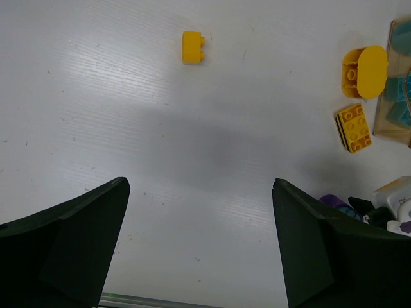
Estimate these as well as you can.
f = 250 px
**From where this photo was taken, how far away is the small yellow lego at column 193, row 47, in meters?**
0.274 meters

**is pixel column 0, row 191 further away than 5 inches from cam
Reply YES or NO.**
YES

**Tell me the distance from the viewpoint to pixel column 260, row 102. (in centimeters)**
32.9 centimeters

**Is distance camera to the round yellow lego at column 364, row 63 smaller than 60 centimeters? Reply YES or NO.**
YES

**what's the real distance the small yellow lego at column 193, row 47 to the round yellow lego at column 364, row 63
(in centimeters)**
20.8 centimeters

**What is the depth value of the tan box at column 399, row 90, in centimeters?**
32.7 centimeters

